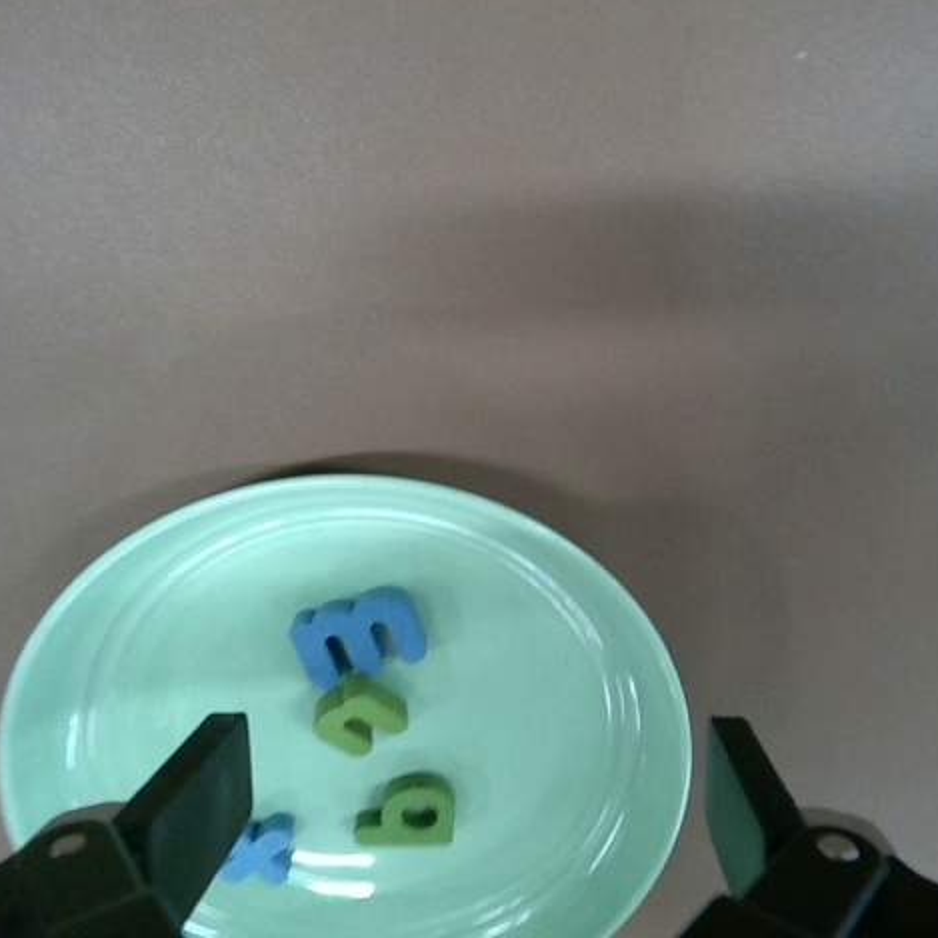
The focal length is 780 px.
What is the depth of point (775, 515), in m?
0.243
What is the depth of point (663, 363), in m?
0.225
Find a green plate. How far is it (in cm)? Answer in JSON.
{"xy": [545, 697], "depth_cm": 25.1}
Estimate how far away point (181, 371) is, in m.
0.212
